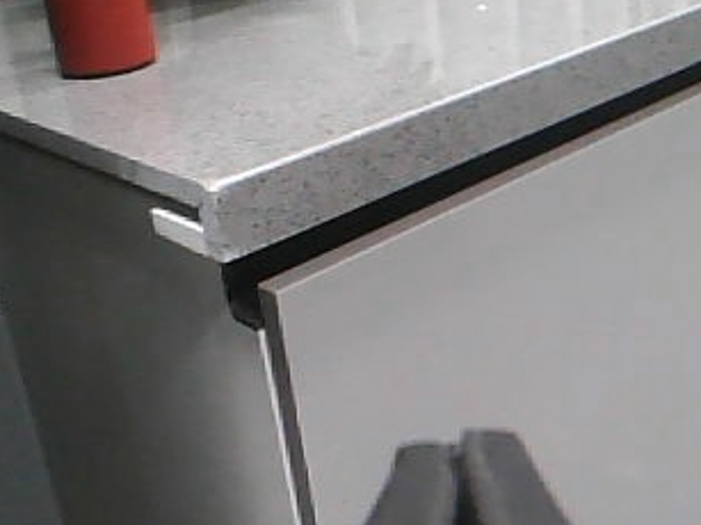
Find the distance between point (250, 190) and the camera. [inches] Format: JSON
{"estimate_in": 23.6}
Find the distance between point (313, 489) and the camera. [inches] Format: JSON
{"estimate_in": 26.8}
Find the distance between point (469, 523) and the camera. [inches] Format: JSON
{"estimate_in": 3.8}
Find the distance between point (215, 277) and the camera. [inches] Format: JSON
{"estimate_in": 24.9}
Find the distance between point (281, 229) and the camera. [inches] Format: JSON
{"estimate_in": 24.3}
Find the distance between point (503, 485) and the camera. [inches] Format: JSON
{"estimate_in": 4.0}
